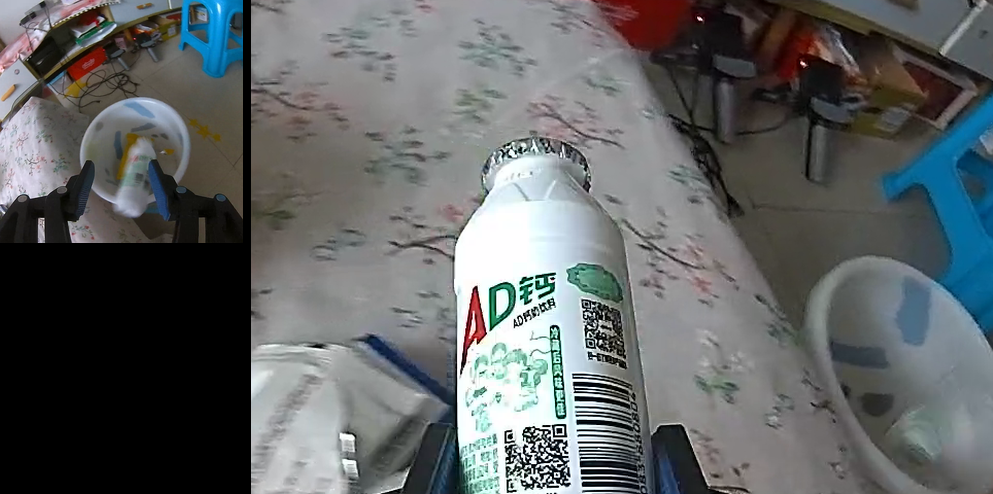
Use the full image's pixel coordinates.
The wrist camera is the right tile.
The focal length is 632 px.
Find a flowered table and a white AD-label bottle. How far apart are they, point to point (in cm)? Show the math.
Flowered table: at (374, 72), depth ≈ 32.1 cm
White AD-label bottle: at (544, 329), depth ≈ 10.9 cm
Offset in the image plane ≈ 15.7 cm
Depth offset = 32.1 − 10.9 = 21.2 cm
Total distance = √(offset in the image plane² + depth offset²) = √(15.7² + 21.2²) = 26.4 cm
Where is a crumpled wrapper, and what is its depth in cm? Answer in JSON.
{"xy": [271, 442], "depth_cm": 17.3}
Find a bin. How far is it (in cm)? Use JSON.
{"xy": [848, 309], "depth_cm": 42.2}
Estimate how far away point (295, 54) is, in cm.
30.9
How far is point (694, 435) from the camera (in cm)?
26.5
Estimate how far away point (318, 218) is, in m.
0.261
